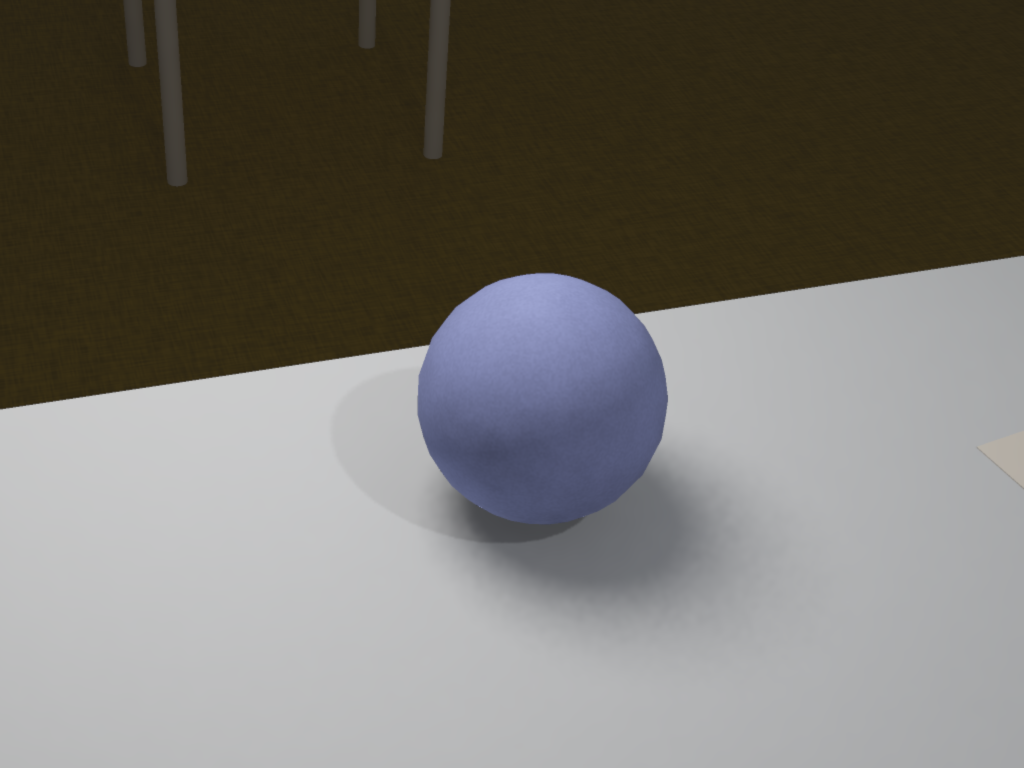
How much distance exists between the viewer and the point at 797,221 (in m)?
2.161

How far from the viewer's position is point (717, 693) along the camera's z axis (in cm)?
31.0

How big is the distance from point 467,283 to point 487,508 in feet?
5.407

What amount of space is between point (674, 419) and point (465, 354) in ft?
0.275

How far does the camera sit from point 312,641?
12.32 inches

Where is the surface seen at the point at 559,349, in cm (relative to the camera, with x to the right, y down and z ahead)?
(1.0, -0.7, 31.2)

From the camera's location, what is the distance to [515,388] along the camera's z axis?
12.22 inches

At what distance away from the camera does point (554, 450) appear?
312 millimetres

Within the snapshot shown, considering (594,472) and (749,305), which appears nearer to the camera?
(594,472)

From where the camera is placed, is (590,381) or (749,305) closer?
(590,381)

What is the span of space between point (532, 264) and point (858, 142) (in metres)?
0.670

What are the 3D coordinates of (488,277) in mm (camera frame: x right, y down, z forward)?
(-31, -142, 1984)

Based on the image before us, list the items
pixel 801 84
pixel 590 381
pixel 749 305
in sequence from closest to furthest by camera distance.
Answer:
pixel 590 381
pixel 749 305
pixel 801 84

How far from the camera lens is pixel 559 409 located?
0.310 m

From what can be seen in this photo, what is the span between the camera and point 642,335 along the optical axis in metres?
0.326

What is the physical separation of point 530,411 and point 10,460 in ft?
0.423

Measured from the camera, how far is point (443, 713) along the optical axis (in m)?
0.300

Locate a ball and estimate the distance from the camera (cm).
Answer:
[542,398], 31.0 cm
